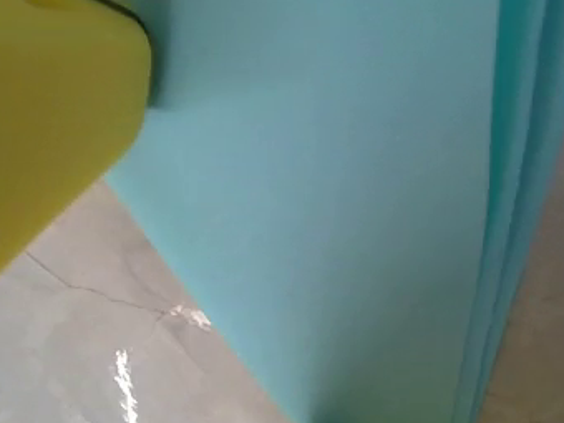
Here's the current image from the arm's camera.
From where the picture was taken, the surface at (452, 201) is about 64 millimetres away.
From the lens, the surface at (12, 422) is about 150 millimetres away.
The straight-line distance between the surface at (22, 311) and the surface at (108, 369) is 22 millimetres.
From where the picture was taken, the surface at (47, 213) is about 70 millimetres away.
The distance between the camera and the surface at (22, 311) comes out to 125 millimetres.
From the look of it, the surface at (531, 80) is 55 millimetres from the camera.
The estimated depth of the surface at (511, 183) from the camera is 60 millimetres.
The distance from the camera to the surface at (108, 369) is 116 millimetres.
